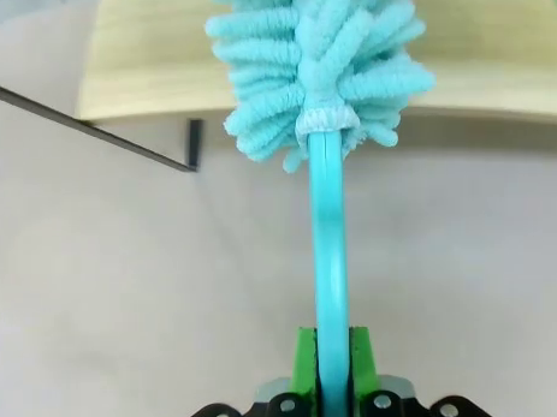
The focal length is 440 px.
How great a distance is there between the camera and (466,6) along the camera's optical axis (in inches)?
7.23

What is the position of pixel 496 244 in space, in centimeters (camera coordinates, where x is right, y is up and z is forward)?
(17.7, -2.8, 32.1)

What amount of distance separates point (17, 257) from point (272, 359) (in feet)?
0.974

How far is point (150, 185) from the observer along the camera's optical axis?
15.13 inches

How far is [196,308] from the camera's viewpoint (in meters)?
0.368

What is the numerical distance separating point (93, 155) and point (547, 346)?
0.454 meters

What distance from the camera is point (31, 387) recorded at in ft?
1.321

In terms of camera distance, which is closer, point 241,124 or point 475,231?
point 241,124

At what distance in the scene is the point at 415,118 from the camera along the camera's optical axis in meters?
0.342

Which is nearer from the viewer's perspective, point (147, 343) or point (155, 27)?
point (155, 27)

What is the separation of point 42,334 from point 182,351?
168mm

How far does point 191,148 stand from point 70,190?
13.9 cm

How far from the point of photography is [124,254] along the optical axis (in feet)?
1.265

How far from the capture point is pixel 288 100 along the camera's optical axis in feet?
0.435

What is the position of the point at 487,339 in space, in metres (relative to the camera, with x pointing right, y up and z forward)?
(0.172, -0.108, 0.317)

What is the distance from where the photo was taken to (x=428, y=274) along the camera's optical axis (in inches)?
13.04

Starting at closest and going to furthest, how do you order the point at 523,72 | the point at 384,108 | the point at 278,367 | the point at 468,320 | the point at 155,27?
the point at 384,108 → the point at 523,72 → the point at 155,27 → the point at 468,320 → the point at 278,367

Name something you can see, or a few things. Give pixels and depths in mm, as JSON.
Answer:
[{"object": "duster", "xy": [318, 36], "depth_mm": 124}]
